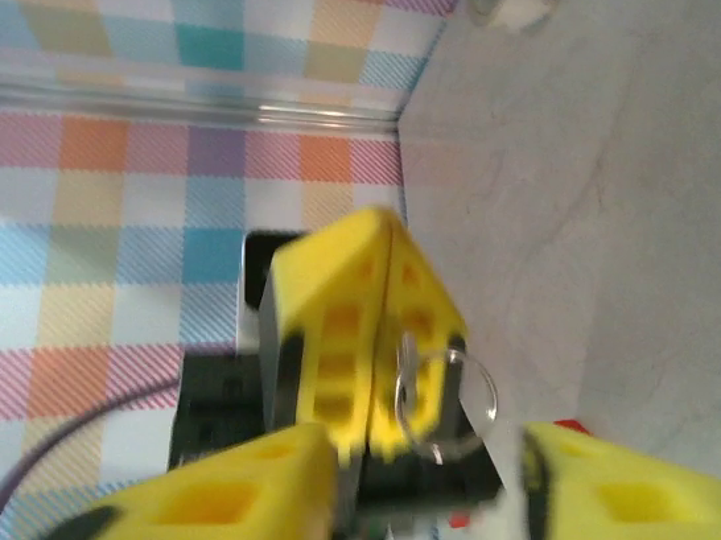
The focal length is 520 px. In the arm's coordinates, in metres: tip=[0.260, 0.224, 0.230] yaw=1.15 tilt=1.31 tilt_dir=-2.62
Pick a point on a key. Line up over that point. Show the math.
Key: at (407, 372)
Going straight down, the gripper lands: right of the picture
Error right in the picture ≈ -0.042 m
Error up in the picture ≈ 0.010 m
Picture right, in the arm's axes = (cos(yaw), sin(yaw)) = (cos(1.15), sin(1.15)) = (0.408, 0.913)
Picture up, in the arm's axes = (-sin(yaw), cos(yaw)) = (-0.913, 0.408)
Move = error right × picture right + error up × picture up = -0.042 × (0.408, 0.913) + 0.010 × (-0.913, 0.408) = (-0.026, -0.034) m
Target = tip + move = (0.260, 0.224) + (-0.026, -0.034) = (0.234, 0.190) m
Distance to move = √((-0.026)² + (-0.034)²) = 0.043 m
Lined up before the move (within 0.02 m)? 0.043 ≥ 0.02, so no
